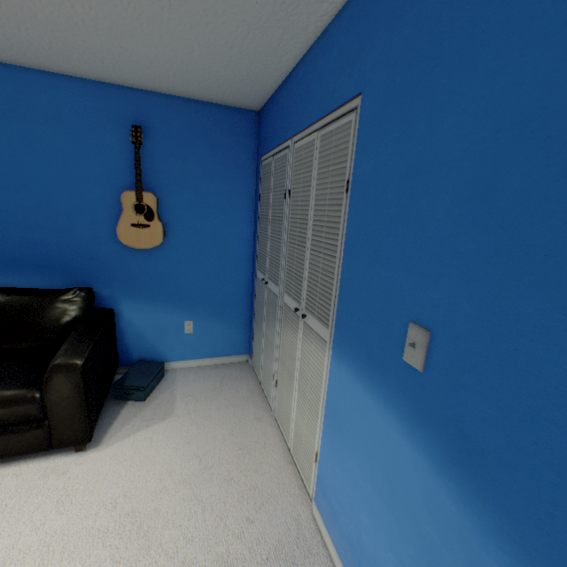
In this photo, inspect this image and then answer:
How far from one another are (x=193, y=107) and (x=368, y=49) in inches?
72.2

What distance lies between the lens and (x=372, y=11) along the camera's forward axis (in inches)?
40.8

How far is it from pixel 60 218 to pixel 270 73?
1967mm

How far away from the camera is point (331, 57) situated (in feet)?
4.33

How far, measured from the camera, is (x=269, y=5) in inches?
49.2

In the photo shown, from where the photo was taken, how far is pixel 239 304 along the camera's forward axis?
2.97m

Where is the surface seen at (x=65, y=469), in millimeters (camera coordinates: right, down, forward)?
(-1349, 1146, 1751)

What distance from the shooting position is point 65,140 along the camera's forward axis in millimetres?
2186

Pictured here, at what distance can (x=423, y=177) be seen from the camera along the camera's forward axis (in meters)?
0.83

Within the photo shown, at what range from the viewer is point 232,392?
2607 mm

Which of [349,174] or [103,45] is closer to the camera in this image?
[349,174]

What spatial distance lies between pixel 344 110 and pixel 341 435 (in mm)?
1452

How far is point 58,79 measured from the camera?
2088 mm

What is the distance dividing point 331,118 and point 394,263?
84 cm

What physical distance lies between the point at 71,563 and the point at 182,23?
8.61 feet

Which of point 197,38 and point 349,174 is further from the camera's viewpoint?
point 197,38

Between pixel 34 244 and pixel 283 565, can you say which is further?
pixel 34 244

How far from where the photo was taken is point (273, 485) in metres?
1.74

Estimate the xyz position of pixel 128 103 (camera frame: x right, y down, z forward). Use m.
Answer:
(-1.23, -1.43, 2.26)

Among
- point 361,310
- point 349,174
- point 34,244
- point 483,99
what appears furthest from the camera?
point 34,244

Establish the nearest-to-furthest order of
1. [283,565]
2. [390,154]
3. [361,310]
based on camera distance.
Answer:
[390,154], [361,310], [283,565]

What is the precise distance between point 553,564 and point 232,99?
2.89 m

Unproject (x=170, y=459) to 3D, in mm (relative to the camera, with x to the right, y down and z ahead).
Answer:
(-745, 1160, 1870)
